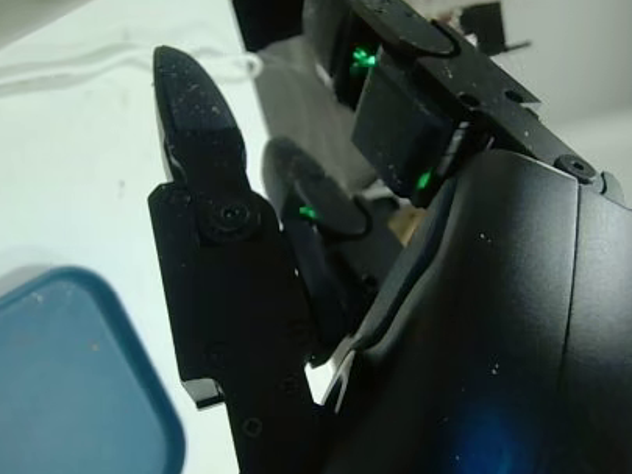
Prompt: How far off is point (537, 16) from point (521, 61)? (in centimetres) Reply in plain English.
Response: ~28 cm

Prompt: Find the distance between point (600, 61) and the camera. (in centimetres) Reply in plain English.
Response: Somewhere near 311 cm.

Prompt: What is the distance between the camera and point (573, 346)? (in centimetres) Reply in plain English.
Response: It's roughly 6 cm from the lens.

Prompt: What distance is point (521, 61) from the camera at? (in centimetres) Reply in plain English.
Response: Maybe 320 cm.

